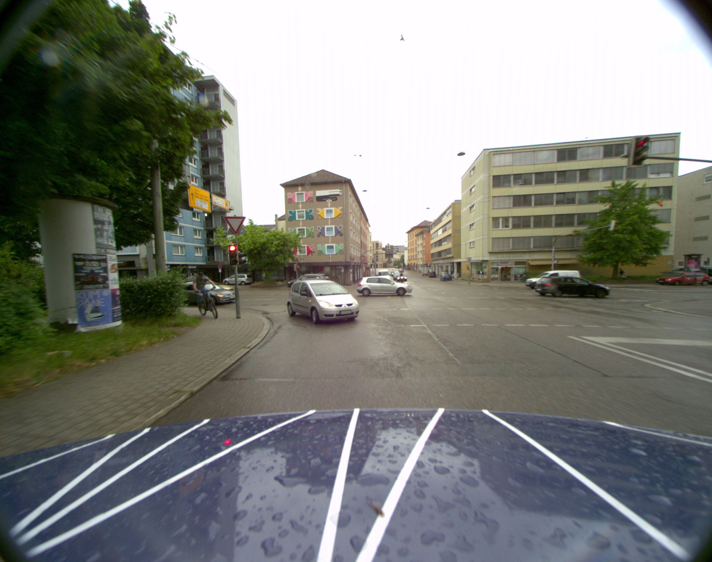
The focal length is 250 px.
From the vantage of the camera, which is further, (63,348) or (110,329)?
(110,329)

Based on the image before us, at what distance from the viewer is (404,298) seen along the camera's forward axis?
1741cm

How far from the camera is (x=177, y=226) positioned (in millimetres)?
10023

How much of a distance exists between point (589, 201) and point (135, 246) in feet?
160

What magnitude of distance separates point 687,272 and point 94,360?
4678 cm

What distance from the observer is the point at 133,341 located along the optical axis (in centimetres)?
586

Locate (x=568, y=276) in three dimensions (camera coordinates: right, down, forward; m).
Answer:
(20.19, -0.72, 23.89)

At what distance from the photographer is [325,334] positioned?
7723mm

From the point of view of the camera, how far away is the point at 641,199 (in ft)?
94.4

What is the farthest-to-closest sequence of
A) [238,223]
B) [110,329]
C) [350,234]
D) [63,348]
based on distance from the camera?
[350,234] > [238,223] > [110,329] > [63,348]

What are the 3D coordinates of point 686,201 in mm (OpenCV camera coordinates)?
(48161, -12001, 36641)

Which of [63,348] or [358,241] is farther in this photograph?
[358,241]

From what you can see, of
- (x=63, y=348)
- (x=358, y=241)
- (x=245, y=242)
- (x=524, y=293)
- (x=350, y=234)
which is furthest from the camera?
(x=358, y=241)

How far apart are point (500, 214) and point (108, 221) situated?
40.9 metres

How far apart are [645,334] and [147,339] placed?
43.5 ft

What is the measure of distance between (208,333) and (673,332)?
13.5m

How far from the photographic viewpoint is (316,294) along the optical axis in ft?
37.2

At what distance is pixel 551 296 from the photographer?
1705 cm

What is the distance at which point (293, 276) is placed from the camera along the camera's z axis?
40550mm

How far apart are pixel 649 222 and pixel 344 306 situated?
4014cm

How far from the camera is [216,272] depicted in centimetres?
4403

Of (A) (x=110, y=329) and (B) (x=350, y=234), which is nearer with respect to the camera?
(A) (x=110, y=329)

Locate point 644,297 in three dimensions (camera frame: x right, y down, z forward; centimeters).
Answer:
(1962, 97, 1711)
